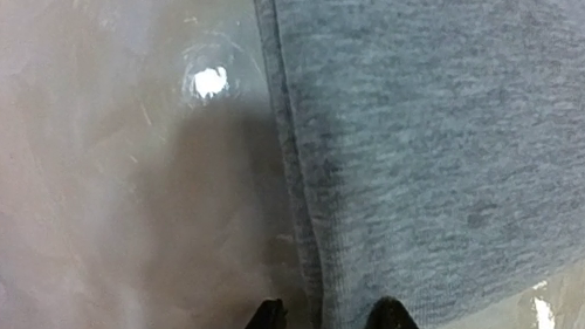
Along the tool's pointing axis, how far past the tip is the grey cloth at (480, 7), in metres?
0.056 metres or so.
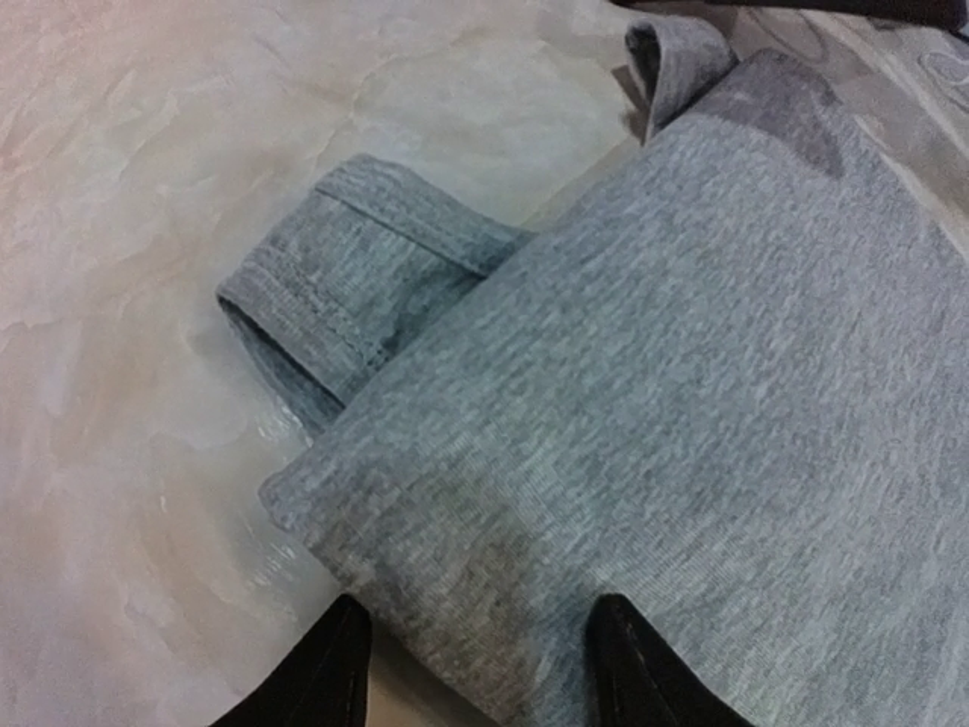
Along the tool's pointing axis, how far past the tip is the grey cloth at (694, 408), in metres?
0.030 metres or so.
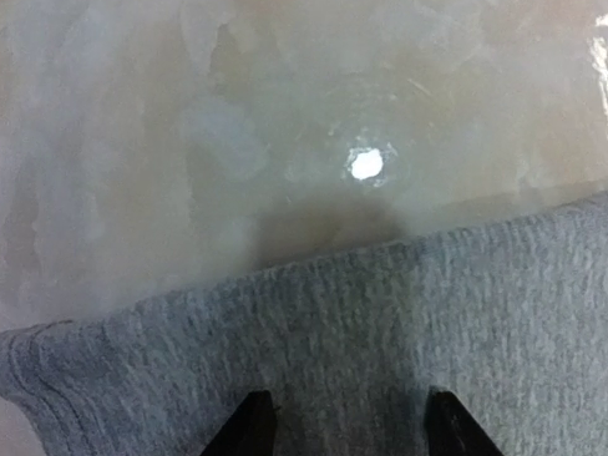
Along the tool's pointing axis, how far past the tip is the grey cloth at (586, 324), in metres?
0.011 metres or so.
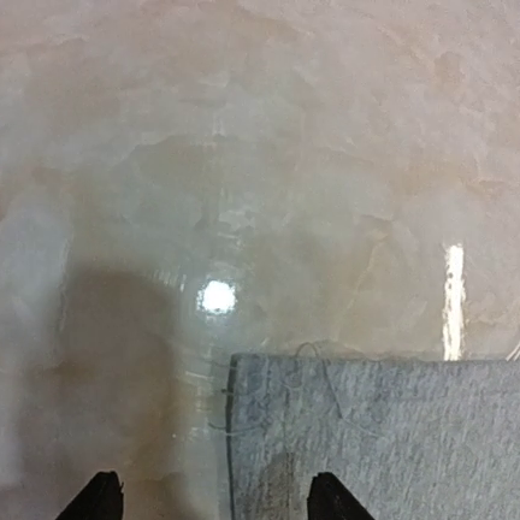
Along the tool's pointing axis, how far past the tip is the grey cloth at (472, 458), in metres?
0.022 metres or so.
